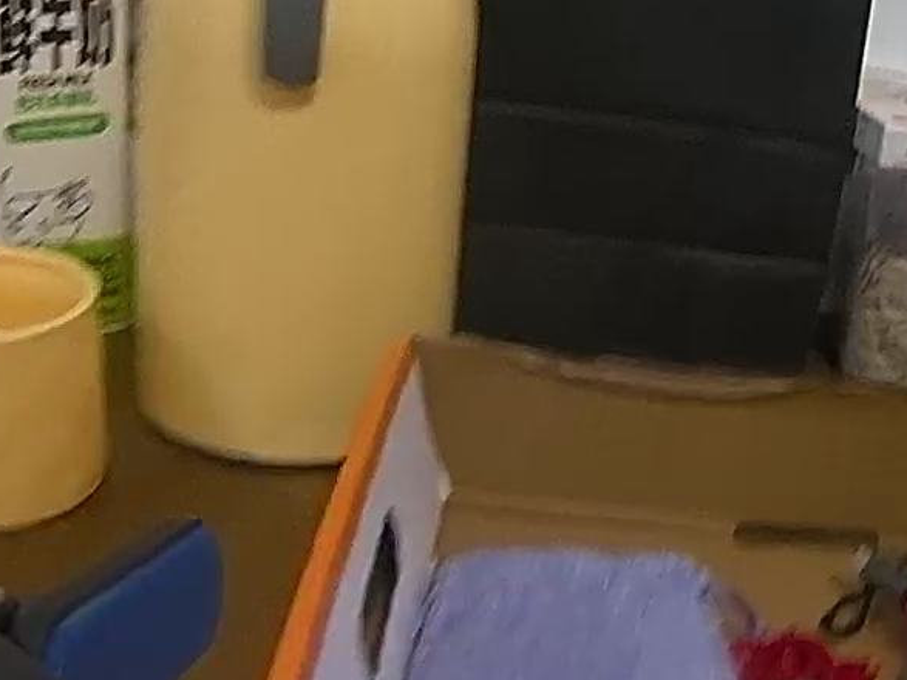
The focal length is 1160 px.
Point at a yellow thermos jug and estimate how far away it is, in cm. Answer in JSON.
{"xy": [305, 135], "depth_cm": 41.1}
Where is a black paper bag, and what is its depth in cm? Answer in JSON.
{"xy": [669, 27], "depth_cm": 55.7}
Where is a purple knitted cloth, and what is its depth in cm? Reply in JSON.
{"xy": [560, 676], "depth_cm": 31.5}
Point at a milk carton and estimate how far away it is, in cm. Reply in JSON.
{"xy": [50, 73], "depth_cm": 48.7}
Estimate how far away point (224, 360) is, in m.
0.436
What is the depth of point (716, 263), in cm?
58.6
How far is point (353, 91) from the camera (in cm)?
41.3
